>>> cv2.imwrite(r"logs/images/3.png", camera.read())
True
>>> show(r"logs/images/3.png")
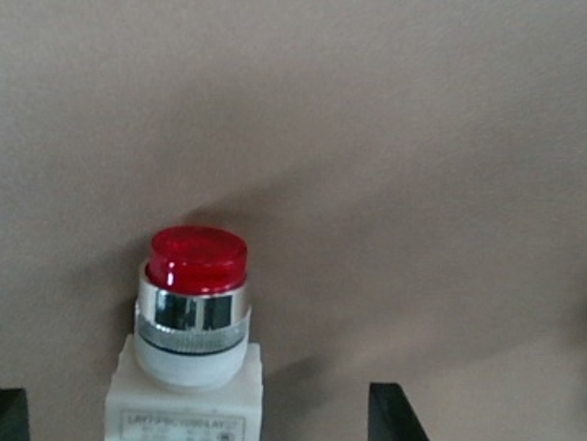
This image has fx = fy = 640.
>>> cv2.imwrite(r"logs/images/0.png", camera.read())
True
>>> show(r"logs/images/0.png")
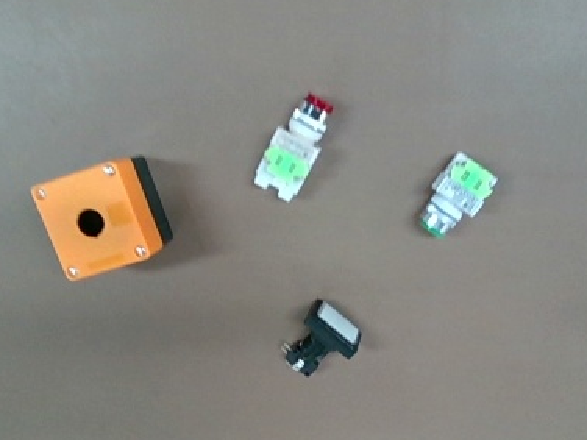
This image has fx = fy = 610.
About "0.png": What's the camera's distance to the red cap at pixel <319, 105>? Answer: The red cap at pixel <319, 105> appears at a camera distance of 47.8 cm.
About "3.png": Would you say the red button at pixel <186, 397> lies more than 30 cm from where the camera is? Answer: no
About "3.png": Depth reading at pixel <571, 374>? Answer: Seen from the camera, pixel <571, 374> lies at a depth of 18.8 cm.
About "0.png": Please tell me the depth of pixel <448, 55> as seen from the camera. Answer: The camera depth at pixel <448, 55> is 47.8 cm.
